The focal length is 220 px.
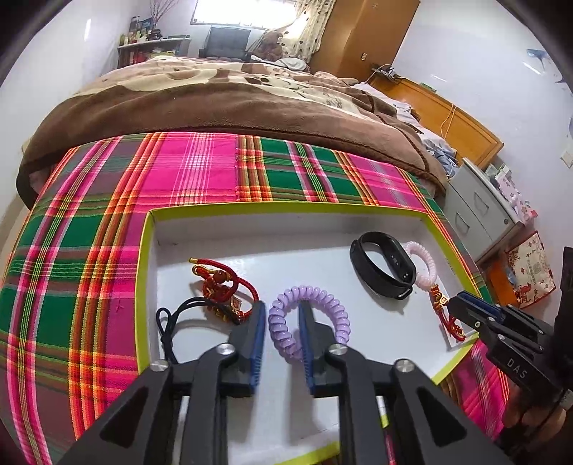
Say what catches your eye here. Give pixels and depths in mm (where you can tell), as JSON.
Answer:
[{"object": "purple coil bracelet", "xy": [312, 297]}, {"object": "brown blanket", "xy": [215, 104], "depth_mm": 482}, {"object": "black band", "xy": [381, 268]}, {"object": "red cord bracelet", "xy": [222, 283]}, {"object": "pink coil bracelet", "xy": [428, 265]}, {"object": "black cord", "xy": [168, 322]}]

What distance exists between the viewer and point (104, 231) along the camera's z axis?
0.133 meters

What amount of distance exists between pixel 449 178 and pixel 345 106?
636mm

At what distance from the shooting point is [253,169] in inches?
8.86

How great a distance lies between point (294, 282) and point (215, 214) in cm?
7.2

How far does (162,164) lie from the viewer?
19.7 centimetres

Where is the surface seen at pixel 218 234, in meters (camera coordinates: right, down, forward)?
(-0.046, -0.011, 0.149)

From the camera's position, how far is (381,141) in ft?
2.181

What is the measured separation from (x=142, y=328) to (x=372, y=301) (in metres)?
0.157

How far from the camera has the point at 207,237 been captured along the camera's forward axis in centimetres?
14.7

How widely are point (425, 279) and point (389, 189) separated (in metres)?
0.161

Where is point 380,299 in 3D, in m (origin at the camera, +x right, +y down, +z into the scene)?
(0.078, 0.040, 0.164)

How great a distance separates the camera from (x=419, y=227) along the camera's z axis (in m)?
0.227

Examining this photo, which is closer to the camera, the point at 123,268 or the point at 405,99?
the point at 123,268

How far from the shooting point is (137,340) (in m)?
0.075

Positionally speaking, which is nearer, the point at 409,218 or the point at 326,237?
the point at 326,237

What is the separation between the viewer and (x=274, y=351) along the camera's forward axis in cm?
12.1

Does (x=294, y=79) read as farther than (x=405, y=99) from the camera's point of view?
No
